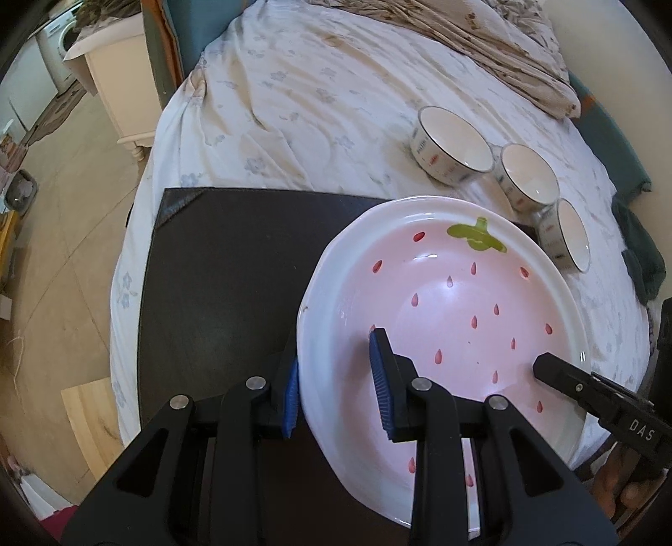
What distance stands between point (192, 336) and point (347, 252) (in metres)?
0.143

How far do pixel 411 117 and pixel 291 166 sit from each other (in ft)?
0.713

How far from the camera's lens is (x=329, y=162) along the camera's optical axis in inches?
10.35

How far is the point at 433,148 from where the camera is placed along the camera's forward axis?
24.8cm

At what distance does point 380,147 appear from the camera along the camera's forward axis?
288mm

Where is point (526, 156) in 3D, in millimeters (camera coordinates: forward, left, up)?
(307, -305, 184)

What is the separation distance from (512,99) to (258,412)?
0.849 meters

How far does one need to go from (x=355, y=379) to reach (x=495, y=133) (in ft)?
1.622

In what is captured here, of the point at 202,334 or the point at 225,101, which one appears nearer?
the point at 202,334

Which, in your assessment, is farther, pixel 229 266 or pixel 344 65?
pixel 344 65

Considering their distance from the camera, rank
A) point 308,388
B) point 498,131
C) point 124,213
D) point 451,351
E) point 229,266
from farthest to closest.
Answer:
point 124,213 > point 498,131 > point 229,266 > point 451,351 > point 308,388

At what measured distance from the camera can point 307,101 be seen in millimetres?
290

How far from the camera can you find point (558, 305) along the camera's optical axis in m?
0.139

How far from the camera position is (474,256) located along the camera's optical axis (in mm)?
155

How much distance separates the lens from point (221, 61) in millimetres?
271

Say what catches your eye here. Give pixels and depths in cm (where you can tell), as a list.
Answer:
- white nightstand (117, 84)
- pink strawberry plate (453, 303): 14.5 cm
- dark mat (218, 269): 19.8 cm
- crumpled blanket (504, 46)
- floral white sheet (302, 97): 29.1 cm

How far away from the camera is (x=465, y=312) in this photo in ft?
0.477

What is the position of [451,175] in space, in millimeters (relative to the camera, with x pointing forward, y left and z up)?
(266, -132, 110)
